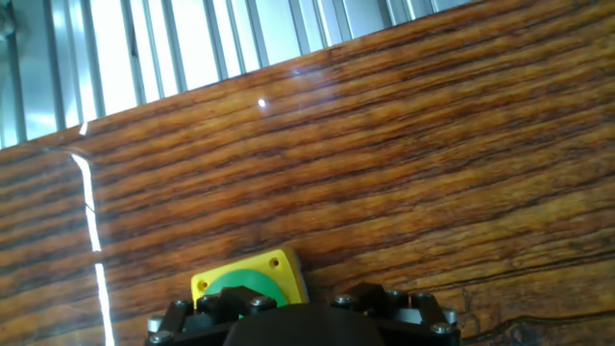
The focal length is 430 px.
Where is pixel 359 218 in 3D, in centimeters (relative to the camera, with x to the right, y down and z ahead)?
(4.2, 4.2, 36.8)

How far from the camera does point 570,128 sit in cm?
36.6

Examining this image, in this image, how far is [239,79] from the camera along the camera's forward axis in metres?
0.40

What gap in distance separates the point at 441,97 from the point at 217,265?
24.2 centimetres

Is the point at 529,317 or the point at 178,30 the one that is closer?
the point at 529,317

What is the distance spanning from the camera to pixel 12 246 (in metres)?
0.39

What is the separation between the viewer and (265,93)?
393 mm

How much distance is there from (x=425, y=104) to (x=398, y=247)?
0.13 metres

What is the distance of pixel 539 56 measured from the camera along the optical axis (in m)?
0.38

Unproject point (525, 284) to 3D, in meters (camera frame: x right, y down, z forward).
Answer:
(0.171, 0.092, 0.349)

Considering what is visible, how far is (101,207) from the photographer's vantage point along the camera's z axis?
388 millimetres

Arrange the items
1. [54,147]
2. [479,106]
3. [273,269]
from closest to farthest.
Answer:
[273,269]
[479,106]
[54,147]

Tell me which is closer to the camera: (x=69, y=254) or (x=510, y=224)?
(x=510, y=224)

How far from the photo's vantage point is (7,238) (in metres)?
0.39

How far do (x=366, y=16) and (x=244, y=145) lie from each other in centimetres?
16.2

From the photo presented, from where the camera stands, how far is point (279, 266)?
0.987ft

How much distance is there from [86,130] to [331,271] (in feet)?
0.84

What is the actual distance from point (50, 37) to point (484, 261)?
0.45m

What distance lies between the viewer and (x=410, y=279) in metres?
0.36

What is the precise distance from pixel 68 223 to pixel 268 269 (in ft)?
0.68

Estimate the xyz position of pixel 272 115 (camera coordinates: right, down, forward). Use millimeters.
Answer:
(-34, -48, 389)

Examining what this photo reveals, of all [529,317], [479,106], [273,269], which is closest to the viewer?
[273,269]

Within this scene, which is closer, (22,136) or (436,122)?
(436,122)
